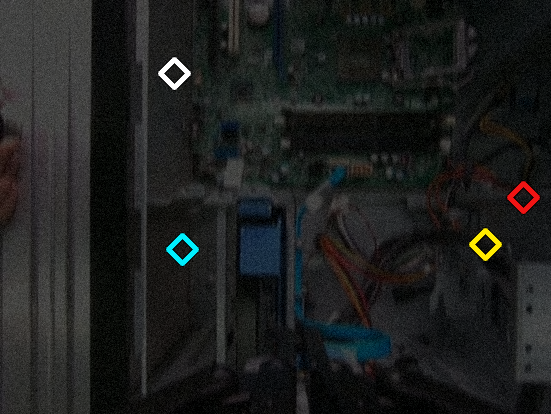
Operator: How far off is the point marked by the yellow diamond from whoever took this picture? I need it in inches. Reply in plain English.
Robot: The distance between the lens and the point marked by the yellow diamond is 9.3 in.
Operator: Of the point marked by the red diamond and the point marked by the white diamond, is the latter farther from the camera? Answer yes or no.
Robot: yes
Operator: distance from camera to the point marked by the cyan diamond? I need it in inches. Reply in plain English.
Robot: From the viewpoint of this photo, the point marked by the cyan diamond is 12.5 in away.
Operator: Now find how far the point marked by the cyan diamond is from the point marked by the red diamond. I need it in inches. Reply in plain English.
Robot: The direct distance between the point marked by the red diamond and the point marked by the cyan diamond works out to 10.5 in.
